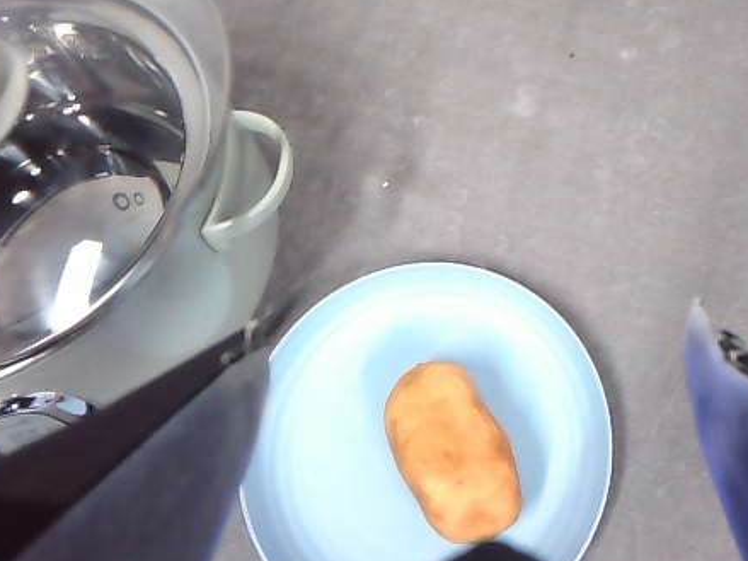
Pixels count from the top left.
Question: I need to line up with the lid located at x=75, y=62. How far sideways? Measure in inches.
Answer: left by 9.0 in

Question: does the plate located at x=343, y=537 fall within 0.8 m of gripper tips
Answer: yes

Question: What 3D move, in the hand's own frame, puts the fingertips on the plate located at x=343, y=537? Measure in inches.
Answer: left by 2.9 in, then down by 9.7 in, then forward by 8.0 in

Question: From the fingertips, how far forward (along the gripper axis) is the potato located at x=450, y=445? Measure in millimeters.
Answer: approx. 194 mm

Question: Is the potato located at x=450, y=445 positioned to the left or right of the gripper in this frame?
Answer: left

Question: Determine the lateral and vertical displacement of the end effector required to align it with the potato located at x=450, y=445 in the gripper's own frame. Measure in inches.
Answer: left by 0.6 in, then down by 7.1 in

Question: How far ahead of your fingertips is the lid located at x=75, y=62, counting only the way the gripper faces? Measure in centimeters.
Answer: approx. 32.3 cm

